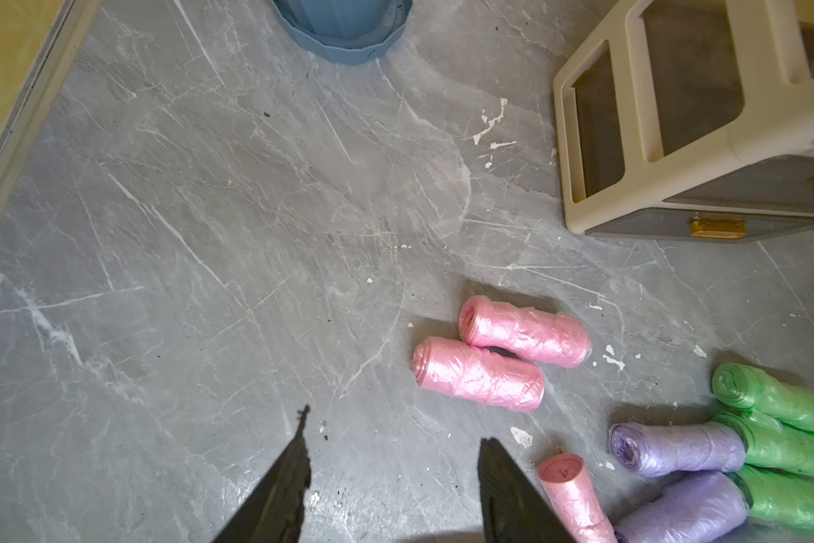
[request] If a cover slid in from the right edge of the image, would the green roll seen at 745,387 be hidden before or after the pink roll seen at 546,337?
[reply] before
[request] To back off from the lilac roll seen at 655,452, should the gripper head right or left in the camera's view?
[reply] left
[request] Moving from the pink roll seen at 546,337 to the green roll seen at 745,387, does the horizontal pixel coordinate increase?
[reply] yes
